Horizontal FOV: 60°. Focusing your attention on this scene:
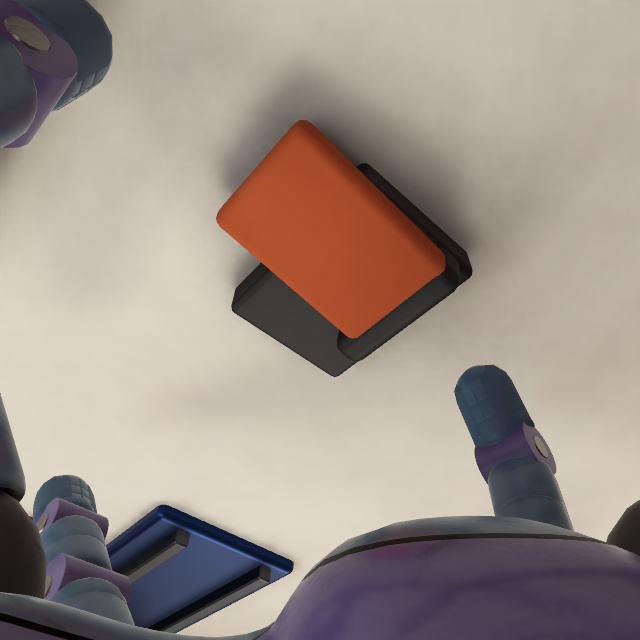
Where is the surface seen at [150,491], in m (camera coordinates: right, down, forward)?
(-0.104, 0.105, 0.337)

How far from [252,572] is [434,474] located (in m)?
0.15

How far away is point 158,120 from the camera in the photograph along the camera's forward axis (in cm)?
19.0

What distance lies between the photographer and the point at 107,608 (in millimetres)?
141

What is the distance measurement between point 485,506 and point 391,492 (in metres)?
0.06

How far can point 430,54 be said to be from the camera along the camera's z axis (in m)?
0.17

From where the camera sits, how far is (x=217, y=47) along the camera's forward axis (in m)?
0.17

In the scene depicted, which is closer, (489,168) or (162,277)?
(489,168)

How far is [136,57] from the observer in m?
0.18

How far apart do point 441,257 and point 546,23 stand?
0.253 feet

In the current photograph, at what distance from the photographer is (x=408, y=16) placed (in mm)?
167

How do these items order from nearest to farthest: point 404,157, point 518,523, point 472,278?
point 518,523 < point 404,157 < point 472,278

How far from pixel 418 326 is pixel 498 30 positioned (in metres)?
0.12

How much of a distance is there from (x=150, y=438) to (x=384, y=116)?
212 millimetres

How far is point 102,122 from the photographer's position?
0.19 m

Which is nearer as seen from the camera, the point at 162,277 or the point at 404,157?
the point at 404,157

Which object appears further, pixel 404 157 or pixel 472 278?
pixel 472 278

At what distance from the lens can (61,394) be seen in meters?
0.28

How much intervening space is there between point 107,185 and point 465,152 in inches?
5.17

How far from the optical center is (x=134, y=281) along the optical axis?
0.770 feet

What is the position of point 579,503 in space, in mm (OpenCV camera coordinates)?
(156, 110, 332)

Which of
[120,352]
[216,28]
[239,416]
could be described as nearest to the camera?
[216,28]

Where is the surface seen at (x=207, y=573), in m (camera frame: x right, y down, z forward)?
(-0.079, 0.178, 0.387)
